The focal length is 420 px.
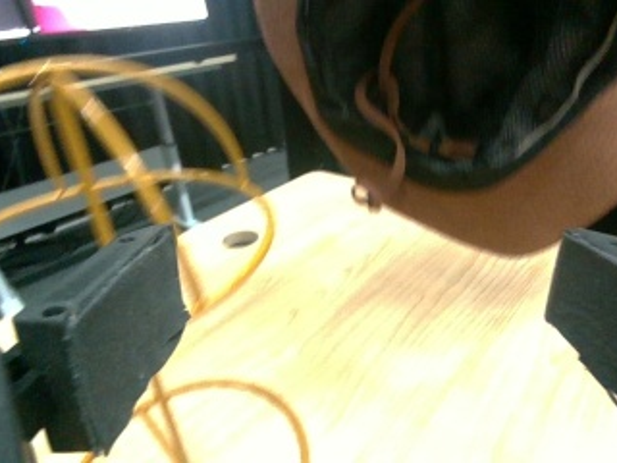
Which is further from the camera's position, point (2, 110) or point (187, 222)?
point (187, 222)

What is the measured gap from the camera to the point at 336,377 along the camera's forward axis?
1.127 feet

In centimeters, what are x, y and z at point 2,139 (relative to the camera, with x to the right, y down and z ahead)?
(-113.6, -34.1, 159.7)

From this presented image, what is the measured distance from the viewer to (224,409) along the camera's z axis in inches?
12.87

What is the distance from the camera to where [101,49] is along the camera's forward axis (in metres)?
1.630

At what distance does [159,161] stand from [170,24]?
0.543 meters

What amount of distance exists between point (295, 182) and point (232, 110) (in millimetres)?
1902

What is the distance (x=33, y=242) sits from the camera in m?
1.924

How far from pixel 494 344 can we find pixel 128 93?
1.926 m

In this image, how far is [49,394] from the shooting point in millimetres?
65

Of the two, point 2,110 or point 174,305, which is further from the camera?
point 2,110

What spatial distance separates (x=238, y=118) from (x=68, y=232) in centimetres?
111.0

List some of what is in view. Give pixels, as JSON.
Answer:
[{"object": "stand", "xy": [70, 107]}, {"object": "hat", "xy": [513, 182]}]

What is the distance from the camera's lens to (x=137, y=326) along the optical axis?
79 millimetres

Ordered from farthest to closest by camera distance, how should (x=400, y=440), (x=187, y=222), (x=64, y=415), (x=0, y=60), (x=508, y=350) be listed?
(x=187, y=222)
(x=0, y=60)
(x=508, y=350)
(x=400, y=440)
(x=64, y=415)

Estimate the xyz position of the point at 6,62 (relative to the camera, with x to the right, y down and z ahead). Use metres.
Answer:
(-1.080, -0.605, 1.538)

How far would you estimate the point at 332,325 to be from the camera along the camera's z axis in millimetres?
399

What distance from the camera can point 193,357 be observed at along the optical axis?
0.382 meters
